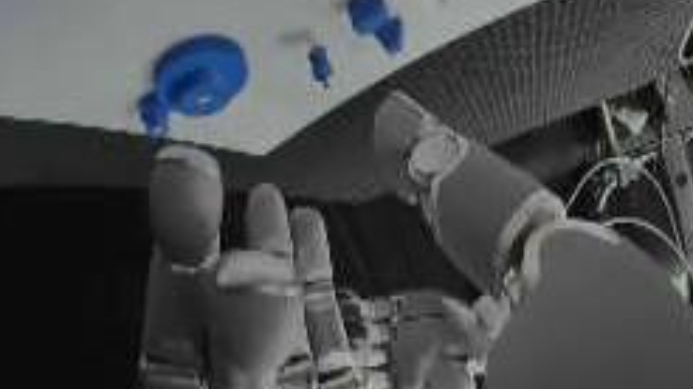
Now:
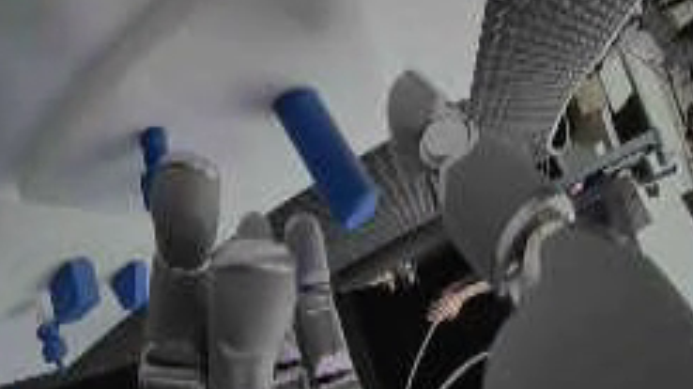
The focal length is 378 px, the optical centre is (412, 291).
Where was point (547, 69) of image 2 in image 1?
out of view
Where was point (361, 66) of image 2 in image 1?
out of view
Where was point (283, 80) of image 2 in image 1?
out of view
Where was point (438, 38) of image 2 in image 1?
out of view
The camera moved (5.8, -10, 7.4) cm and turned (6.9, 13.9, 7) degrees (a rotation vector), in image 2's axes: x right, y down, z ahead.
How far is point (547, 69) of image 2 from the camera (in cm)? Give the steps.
Match in image 1: out of view, so can't triangulate
Estimated depth ≈ 24.3 cm
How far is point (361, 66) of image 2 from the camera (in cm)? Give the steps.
Match in image 1: out of view, so can't triangulate
Estimated depth ≈ 13.7 cm
